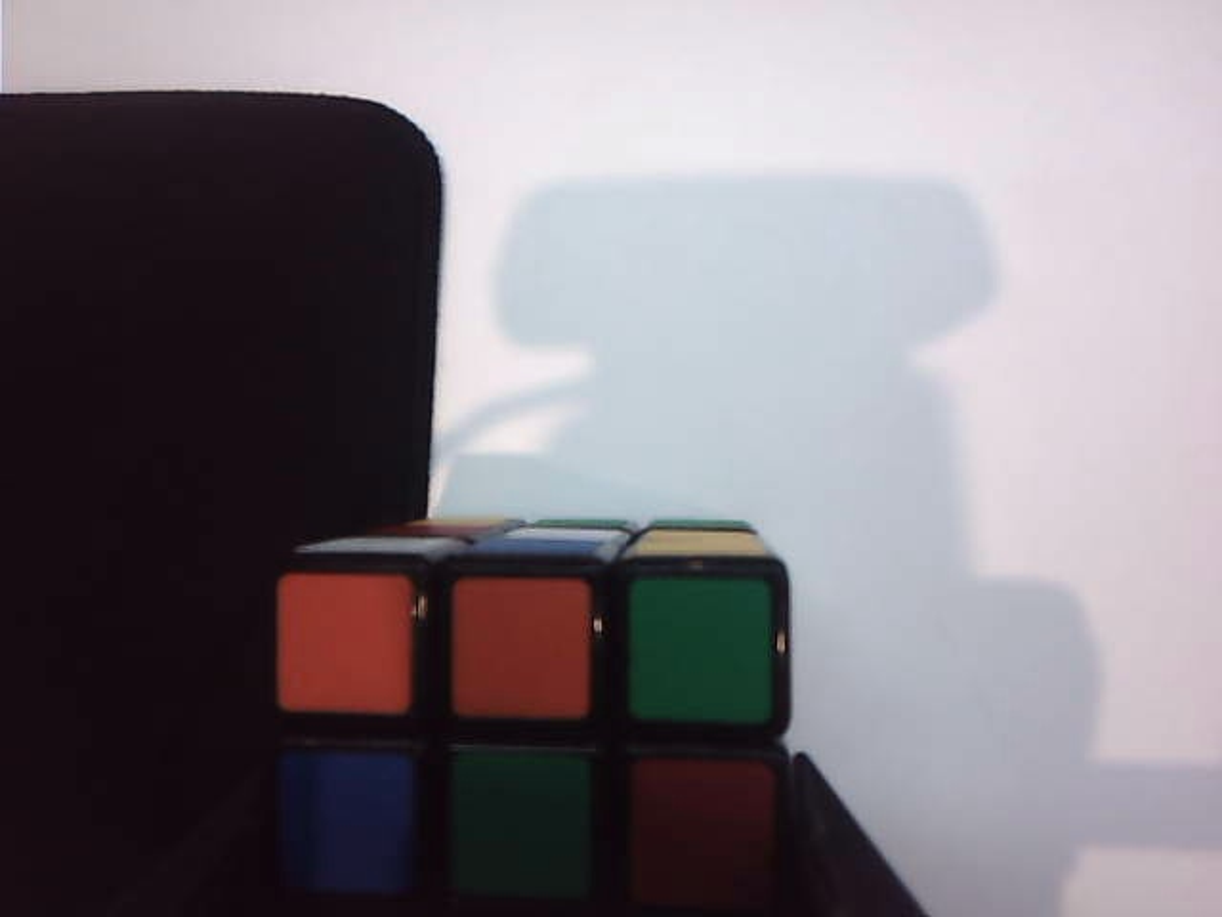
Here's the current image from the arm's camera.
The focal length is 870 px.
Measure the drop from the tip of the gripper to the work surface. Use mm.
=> 56 mm
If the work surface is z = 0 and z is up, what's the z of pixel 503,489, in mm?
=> 0 mm
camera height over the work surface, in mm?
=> 151 mm
